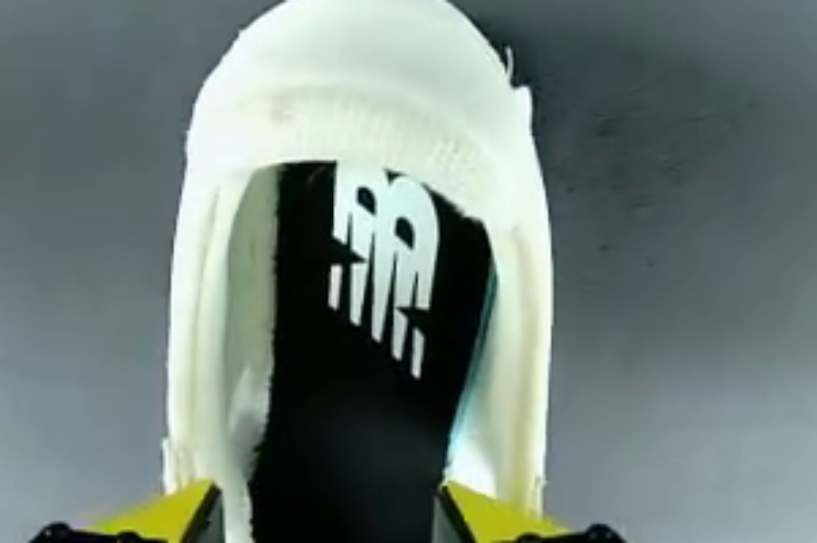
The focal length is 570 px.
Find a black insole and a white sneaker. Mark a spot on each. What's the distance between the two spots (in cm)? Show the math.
Black insole: pixel (384, 275), depth ≈ 14.7 cm
White sneaker: pixel (365, 213), depth ≈ 14.3 cm
Difference across the image ≈ 1.7 cm
Depth difference = 14.7 - 14.3 = 0.4 cm
Distance = √(difference across the image² + depth difference²) = √(1.7² + 0.4²) = 1.7 cm
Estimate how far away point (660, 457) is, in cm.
20.4
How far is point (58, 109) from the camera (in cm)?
17.7
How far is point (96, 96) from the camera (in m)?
0.175
